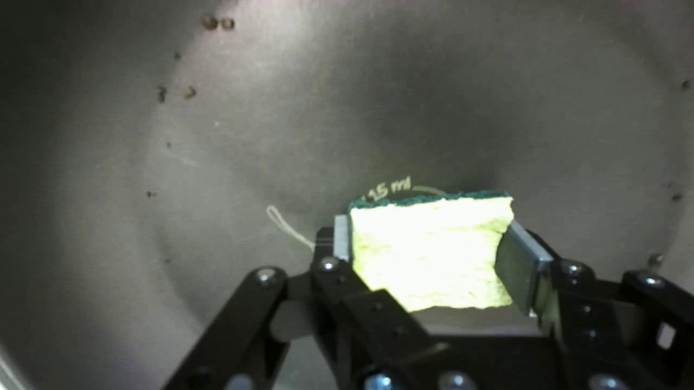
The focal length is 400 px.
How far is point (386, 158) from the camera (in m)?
0.161
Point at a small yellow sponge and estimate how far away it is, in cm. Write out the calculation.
Pixel: (428, 249)
Opposite edges: (431, 201), (435, 306)
Apparent span = √((435 - 431)² + (306 - 201)²) = 105 px
Physical span ≈ 4.4 cm
Depth = focal length × physical span / apparent span = 400 × 4.4 / 105 = 16.8 cm
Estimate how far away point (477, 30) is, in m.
0.138
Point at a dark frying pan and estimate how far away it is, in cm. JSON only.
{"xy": [244, 163], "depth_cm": 16.5}
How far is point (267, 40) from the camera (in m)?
0.142
